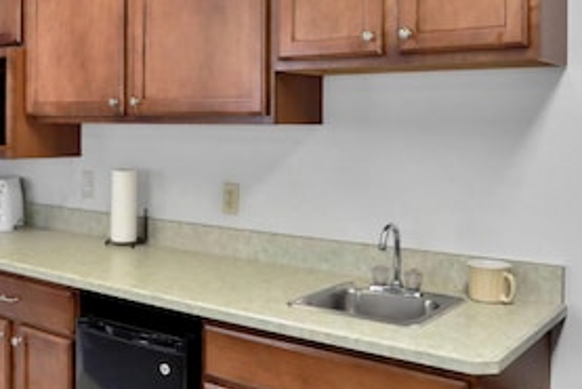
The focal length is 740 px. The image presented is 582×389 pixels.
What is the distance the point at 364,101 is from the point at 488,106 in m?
0.42

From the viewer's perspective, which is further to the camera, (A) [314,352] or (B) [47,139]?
(B) [47,139]

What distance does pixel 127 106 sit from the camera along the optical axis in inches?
110

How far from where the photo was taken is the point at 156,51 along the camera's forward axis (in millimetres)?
2681

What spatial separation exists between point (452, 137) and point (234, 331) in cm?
96

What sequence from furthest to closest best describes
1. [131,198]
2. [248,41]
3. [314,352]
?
[131,198] → [248,41] → [314,352]

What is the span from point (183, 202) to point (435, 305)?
3.87ft

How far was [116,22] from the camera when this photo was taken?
2.78 meters

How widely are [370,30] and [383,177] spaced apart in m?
0.60

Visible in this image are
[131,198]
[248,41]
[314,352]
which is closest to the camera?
[314,352]

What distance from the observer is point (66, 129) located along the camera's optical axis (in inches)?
133

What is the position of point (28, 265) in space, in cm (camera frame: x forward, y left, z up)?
(268, 97, -27)

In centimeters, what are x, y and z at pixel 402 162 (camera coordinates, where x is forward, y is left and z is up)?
(261, -37, 11)

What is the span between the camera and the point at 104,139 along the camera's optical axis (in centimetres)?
337

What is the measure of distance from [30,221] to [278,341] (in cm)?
202

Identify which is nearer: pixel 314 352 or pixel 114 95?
pixel 314 352

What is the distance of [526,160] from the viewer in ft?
7.88

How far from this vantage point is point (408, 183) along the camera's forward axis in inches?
103

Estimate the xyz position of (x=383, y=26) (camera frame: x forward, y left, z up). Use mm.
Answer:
(2220, -269, 502)

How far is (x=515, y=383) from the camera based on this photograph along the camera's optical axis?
2.11 meters

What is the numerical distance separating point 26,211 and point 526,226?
94.3 inches

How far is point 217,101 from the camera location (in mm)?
2553

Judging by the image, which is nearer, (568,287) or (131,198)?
(568,287)
